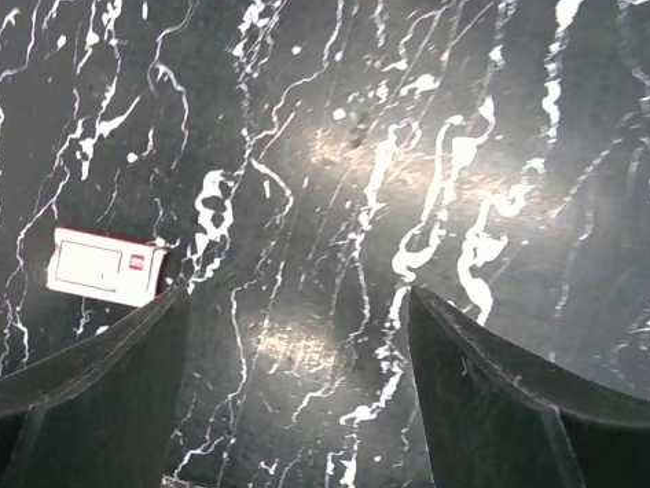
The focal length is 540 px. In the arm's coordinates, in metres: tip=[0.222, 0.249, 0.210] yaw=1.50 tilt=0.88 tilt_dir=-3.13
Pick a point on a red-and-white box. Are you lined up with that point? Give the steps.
Red-and-white box: at (111, 268)
Going straight down, the gripper lands at: (329, 268)
Gap right in the image ~ -0.137 m
Gap up in the image ~ -0.001 m
Image right, in the arm's axes = (cos(yaw), sin(yaw)) = (cos(1.50), sin(1.50)) = (0.071, 0.997)
Image up, in the arm's axes = (-sin(yaw), cos(yaw)) = (-0.997, 0.071)
Move = gap right * image right + gap up * image up = -0.137 * (0.071, 0.997) + (-0.001) * (-0.997, 0.071) = (-0.009, -0.137) m
Goal = tip + move = (0.222, 0.249) + (-0.009, -0.137) = (0.213, 0.112) m
Distance to move = sqrt((-0.009)**2 + (-0.137)**2) = 0.137 m
Lined up (within 0.02 m)? 0.137 >= 0.02, so no
